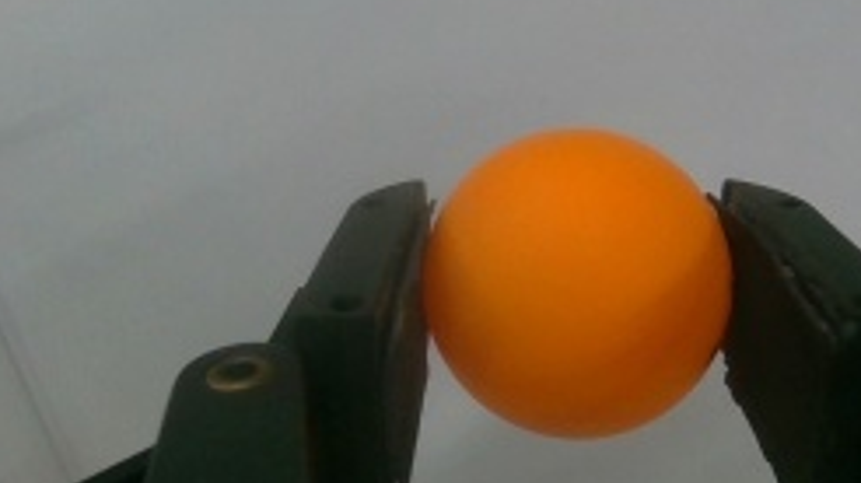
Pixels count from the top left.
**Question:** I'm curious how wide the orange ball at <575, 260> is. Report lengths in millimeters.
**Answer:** 36 millimeters

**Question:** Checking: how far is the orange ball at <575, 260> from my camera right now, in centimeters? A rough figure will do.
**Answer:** 8 centimeters

